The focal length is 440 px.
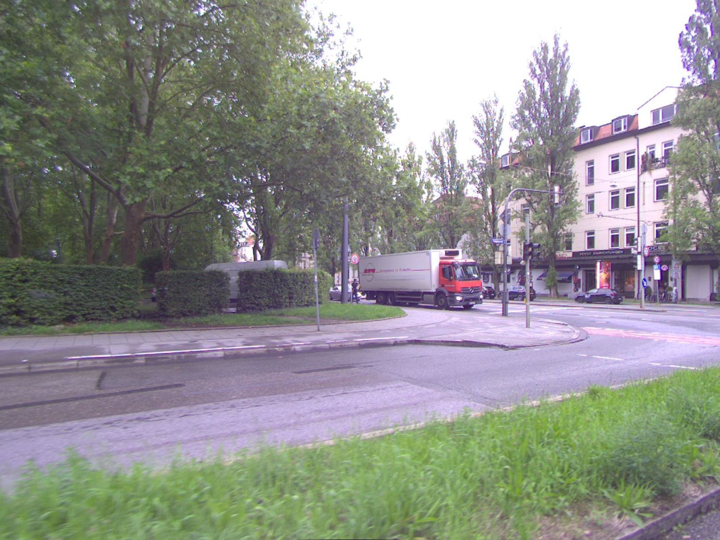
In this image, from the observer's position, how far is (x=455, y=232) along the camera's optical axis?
2525 inches

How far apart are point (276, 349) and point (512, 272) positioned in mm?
59703

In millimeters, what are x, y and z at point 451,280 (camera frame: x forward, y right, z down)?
(27028, 5553, 615)

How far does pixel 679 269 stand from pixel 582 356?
45.9 m

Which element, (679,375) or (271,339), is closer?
(679,375)

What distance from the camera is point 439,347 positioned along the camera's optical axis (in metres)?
10.3

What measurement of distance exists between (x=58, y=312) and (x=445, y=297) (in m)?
20.6

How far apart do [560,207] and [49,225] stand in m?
58.3

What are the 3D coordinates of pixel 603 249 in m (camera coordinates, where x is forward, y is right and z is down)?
(51.63, 28.06, -2.22)

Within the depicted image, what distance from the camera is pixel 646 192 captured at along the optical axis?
47.4 metres

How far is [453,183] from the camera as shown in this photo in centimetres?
6412

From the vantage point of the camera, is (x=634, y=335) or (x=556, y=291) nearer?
(x=634, y=335)

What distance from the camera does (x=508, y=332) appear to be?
12.8 m

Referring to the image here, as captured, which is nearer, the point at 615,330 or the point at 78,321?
the point at 78,321

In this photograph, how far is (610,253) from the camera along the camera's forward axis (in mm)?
50775

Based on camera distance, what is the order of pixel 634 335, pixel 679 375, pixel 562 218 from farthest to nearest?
pixel 562 218
pixel 634 335
pixel 679 375

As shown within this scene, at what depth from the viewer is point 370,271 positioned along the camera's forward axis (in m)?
34.4

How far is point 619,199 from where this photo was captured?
51229 mm

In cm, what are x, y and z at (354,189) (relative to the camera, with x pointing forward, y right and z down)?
(1362, -17, -239)

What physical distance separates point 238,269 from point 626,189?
48.9 m

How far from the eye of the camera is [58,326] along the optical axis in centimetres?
1113

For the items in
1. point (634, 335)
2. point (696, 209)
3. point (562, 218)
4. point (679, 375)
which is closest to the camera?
point (679, 375)

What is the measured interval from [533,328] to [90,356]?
1194 cm
